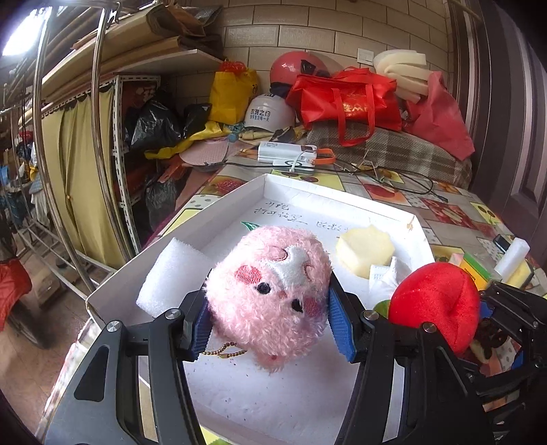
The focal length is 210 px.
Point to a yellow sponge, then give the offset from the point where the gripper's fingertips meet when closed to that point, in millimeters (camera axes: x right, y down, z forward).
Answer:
(363, 249), offset (98, -8, 75)

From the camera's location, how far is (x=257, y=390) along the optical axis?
0.10 meters

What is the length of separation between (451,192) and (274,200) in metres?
0.59

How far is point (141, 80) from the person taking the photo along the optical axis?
0.64m

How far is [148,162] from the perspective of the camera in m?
0.87

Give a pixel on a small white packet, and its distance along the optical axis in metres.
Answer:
(384, 277), 0.168 metres

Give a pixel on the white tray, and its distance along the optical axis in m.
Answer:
(238, 197), 0.271 m

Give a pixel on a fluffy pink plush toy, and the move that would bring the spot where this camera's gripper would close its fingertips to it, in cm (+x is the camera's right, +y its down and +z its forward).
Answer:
[269,294], offset (0.0, -0.6, -4.9)

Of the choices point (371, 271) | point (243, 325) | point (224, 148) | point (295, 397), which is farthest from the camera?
point (224, 148)

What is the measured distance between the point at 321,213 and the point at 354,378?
234mm

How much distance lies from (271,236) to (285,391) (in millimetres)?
103

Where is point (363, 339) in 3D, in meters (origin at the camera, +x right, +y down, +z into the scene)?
(0.035, 0.044, 0.066)

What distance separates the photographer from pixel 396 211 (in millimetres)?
266

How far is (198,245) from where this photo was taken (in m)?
0.21

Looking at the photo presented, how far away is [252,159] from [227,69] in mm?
431

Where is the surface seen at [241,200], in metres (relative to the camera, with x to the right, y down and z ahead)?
(-0.040, -0.032, 0.278)

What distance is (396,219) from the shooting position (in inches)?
10.57

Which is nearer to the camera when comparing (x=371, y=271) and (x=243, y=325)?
(x=243, y=325)

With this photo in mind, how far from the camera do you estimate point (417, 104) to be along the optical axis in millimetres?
619

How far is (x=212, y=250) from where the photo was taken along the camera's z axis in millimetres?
220

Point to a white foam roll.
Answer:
(512, 257)

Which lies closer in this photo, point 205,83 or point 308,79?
point 308,79

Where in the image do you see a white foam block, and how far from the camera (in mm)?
(170, 273), 112 mm
